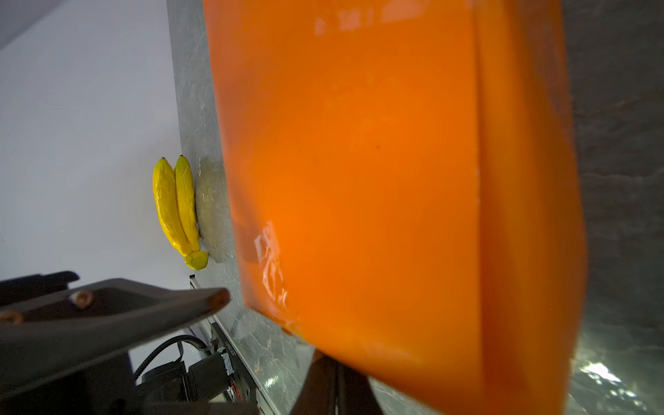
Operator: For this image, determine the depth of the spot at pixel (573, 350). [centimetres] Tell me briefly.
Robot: The spot at pixel (573, 350) appears at a camera distance of 8.7 cm.
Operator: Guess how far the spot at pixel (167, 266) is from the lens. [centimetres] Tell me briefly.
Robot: The spot at pixel (167, 266) sits 60.2 cm from the camera.
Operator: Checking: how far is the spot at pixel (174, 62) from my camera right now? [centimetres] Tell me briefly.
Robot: From the viewpoint of this photo, the spot at pixel (174, 62) is 52.5 cm away.
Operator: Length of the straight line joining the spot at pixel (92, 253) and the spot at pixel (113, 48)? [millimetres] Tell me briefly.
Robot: distance from the spot at pixel (92, 253) to the spot at pixel (113, 48) is roughly 416 mm
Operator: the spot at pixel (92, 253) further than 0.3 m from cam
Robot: Yes
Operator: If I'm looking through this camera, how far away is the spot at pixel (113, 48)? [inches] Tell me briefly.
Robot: The depth of the spot at pixel (113, 48) is 19.5 in.
